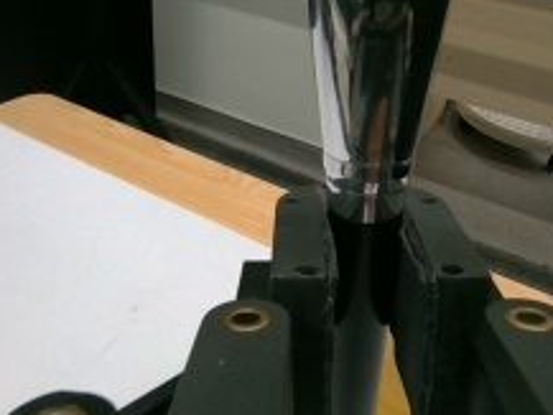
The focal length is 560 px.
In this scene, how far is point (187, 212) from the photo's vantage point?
42.8 centimetres

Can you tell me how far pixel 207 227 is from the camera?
413 millimetres

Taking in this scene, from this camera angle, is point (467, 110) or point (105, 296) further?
point (467, 110)

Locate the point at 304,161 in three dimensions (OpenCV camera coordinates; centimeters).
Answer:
(8.7, -13.8, 166.0)

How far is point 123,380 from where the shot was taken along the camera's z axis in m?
0.301

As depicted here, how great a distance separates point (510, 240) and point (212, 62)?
1015mm

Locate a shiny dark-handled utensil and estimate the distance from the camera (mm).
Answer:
[378, 47], 60 mm

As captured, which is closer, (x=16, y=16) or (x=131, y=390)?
(x=131, y=390)

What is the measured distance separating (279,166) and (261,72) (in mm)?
282

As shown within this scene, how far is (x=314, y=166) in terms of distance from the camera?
1.643 meters

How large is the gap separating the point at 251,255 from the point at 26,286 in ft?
0.470

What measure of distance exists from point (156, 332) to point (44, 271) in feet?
0.315

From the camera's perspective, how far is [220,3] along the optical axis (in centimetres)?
159.1

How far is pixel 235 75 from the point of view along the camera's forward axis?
66.42 inches

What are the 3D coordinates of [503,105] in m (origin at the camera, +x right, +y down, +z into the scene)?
(0.551, -0.248, 1.306)

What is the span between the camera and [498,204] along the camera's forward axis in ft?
5.150

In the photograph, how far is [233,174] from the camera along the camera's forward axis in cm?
51.3

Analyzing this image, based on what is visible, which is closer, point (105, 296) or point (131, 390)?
point (131, 390)
